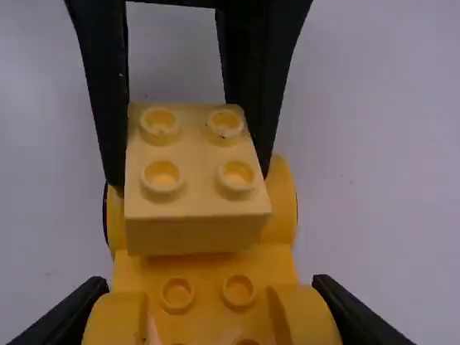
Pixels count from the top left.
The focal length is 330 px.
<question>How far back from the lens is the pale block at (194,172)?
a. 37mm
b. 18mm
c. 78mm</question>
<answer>c. 78mm</answer>
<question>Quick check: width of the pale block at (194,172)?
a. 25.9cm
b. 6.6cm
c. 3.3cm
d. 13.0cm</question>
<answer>c. 3.3cm</answer>
